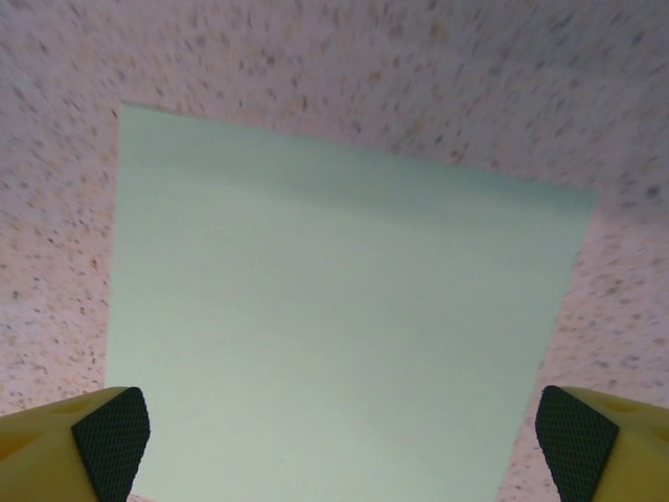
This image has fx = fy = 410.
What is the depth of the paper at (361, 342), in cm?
17.9
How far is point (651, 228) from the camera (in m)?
0.149
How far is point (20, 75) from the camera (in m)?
0.172
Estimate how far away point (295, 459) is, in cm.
19.1
